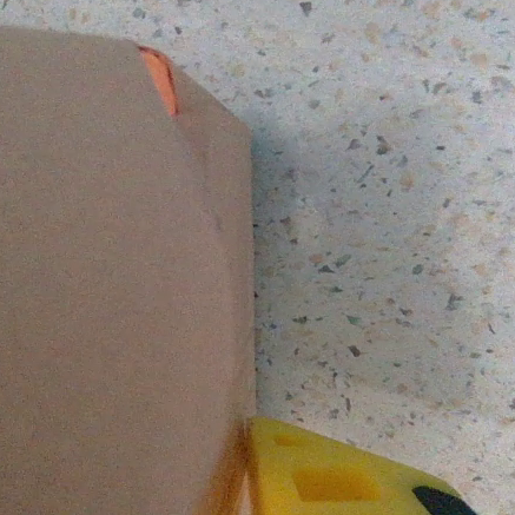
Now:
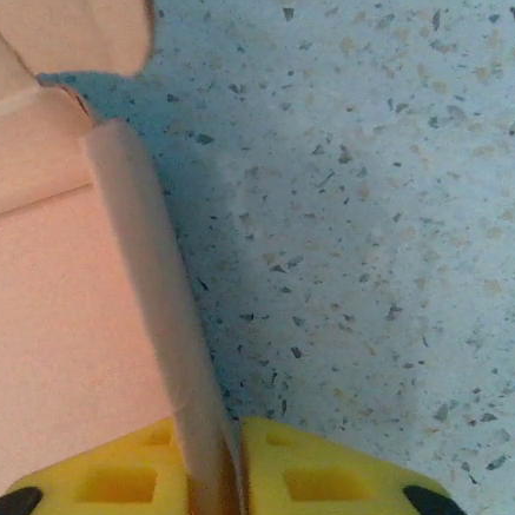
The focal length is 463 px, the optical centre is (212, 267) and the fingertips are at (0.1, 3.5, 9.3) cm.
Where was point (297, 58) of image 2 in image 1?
[321, 52]
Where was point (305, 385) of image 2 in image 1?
[368, 383]
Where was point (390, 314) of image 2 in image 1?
[450, 303]
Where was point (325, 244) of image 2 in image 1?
[373, 239]
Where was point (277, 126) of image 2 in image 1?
[307, 126]
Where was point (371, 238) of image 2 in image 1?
[421, 228]
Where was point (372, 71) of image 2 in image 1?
[403, 53]
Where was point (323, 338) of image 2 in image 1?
[381, 334]
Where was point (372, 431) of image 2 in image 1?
[444, 425]
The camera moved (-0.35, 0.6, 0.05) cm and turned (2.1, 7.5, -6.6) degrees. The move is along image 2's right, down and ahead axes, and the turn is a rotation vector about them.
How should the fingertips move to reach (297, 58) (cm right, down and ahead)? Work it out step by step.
In image 1: (321, 52)
Lens distortion: small
With the camera's turn undone = (321, 52) rotated by (-2.1, -7.5, 6.6) degrees = (279, 87)
Disparity in y = 87 - 58 = 29 px
Pixels from centre = 87 - 267 = -180 px
Depth = (focal length · move down - pixels from centre · move ahead) / disparity = (463 · 0.6 - (-180) · 0.05) / 29 = (277.8 - (-9)) / 29 = 286.8 / 29 = 9.9 cm
Right of the camera = (x - centre x) · depth / focal length = (297 - 212) · 9.9 / 463 = 1.8 cm
Down from the camera = (y - centre y) · depth / focal length = (58 - 267) · 9.9 / 463 = -4.5 cm
From the fingertips = (right, down, depth) - fingertips = (1.8, -4.5, 9.9) - (0.1, 3.5, 9.3) = (1.7, -8.0, 0.6) cm
If I closed now, would that point be between the fingertips? no
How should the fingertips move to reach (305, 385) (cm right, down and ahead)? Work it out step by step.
In image 1: (368, 383)
Lens distortion: small
With the camera's turn undone = (368, 383) rotated by (-2.1, -7.5, 6.6) degrees = (290, 411)
Disparity in y = 411 - 385 = 26 px
Pixels from centre = 411 - 267 = 144 px
Depth = (focal length · move down - pixels from centre · move ahead) / disparity = (463 · 0.6 - 144 · 0.05) / 26 = (277.8 - 7.2) / 26 = 270.6 / 26 = 10.4 cm
Right of the camera = (x - centre x) · depth / focal length = (305 - 212) · 10.4 / 463 = 2.1 cm
Down from the camera = (y - centre y) · depth / focal length = (385 - 267) · 10.4 / 463 = 2.7 cm
From the fingertips = (right, down, depth) - fingertips = (2.1, 2.7, 10.4) - (0.1, 3.5, 9.3) = (2.0, -0.8, 1.1) cm
If I closed now, would that point be between the fingertips? maybe
